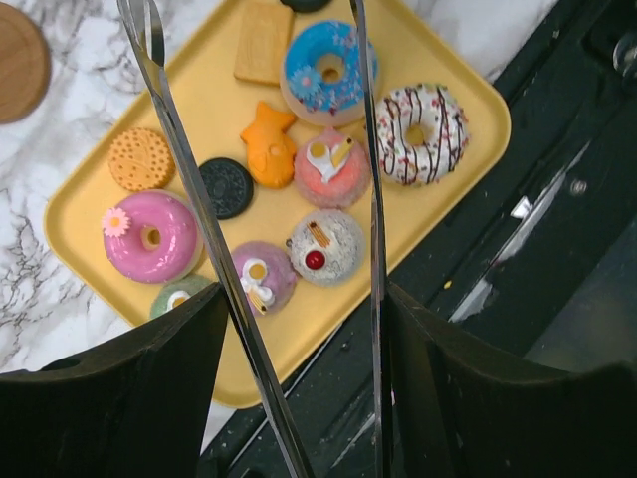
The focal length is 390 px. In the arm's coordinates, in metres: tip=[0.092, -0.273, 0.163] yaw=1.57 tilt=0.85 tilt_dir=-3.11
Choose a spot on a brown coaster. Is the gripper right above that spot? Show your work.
Brown coaster: at (25, 57)
Where the gripper would land: (316, 268)
Gap right in the image ≈ -0.220 m
Gap up in the image ≈ 0.155 m
Image right, in the arm's axes = (cos(yaw), sin(yaw)) = (cos(1.57), sin(1.57)) = (0.001, 1.000)
Image up, in the arm's axes = (-sin(yaw), cos(yaw)) = (-1.000, 0.001)
Move = gap right × image right + gap up × image up = -0.220 × (0.001, 1.000) + 0.155 × (-1.000, 0.001) = (-0.155, -0.220) m
Target = tip + move = (0.092, -0.273) + (-0.155, -0.220) = (-0.063, -0.493) m
Distance to move = √((-0.155)² + (-0.220)²) = 0.269 m
Lined up (within 0.02 m)? 0.269 ≥ 0.02, so no
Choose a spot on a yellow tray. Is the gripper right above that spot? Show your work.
Yellow tray: at (215, 104)
Where the gripper would land: (316, 268)
Gap right in the image ≈ -0.077 m
Gap up in the image ≈ 0.120 m
Image right, in the arm's axes = (cos(yaw), sin(yaw)) = (cos(1.57), sin(1.57)) = (0.001, 1.000)
Image up, in the arm's axes = (-sin(yaw), cos(yaw)) = (-1.000, 0.001)
Move = gap right × image right + gap up × image up = -0.077 × (0.001, 1.000) + 0.120 × (-1.000, 0.001) = (-0.120, -0.077) m
Target = tip + move = (0.092, -0.273) + (-0.120, -0.077) = (-0.028, -0.350) m
Distance to move = √((-0.120)² + (-0.077)²) = 0.143 m
Lined up (within 0.02 m)? 0.143 ≥ 0.02, so no
